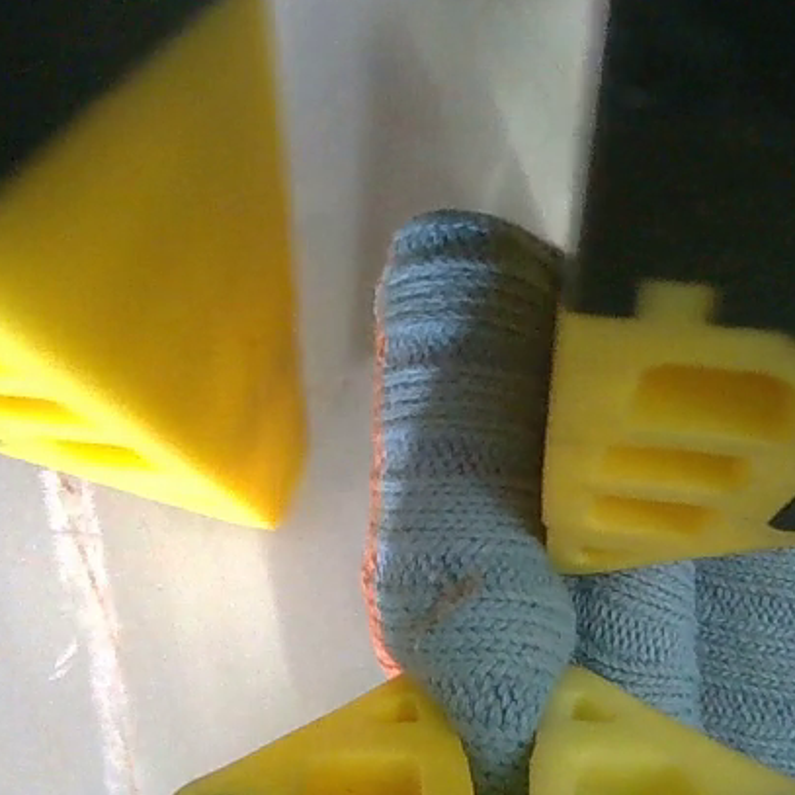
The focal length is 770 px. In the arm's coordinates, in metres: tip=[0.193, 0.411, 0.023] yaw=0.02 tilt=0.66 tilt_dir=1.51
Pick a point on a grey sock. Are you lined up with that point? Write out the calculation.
Grey sock: pixel (458, 483)
Going straight down, the gripper lands at: (494, 701)
Gap right in the picture ≈ -0.005 m
Gap up in the picture ≈ 0.026 m
Picture right, in the arm's axes = (cos(yaw), sin(yaw)) = (cos(0.02), sin(0.02)) = (1.000, 0.020)
Picture up, in the arm's axes = (-sin(yaw), cos(yaw)) = (-0.020, 1.000)
Move = gap right × picture right + gap up × picture up = -0.005 × (1.000, 0.020) + 0.026 × (-0.020, 1.000) = (-0.006, 0.026) m
Target = tip + move = (0.193, 0.411) + (-0.006, 0.026) = (0.187, 0.437) m
Length of the move = √((-0.006)² + 0.026²) = 0.027 m
Lined up (within 0.02 m)? 0.027 ≥ 0.02, so no
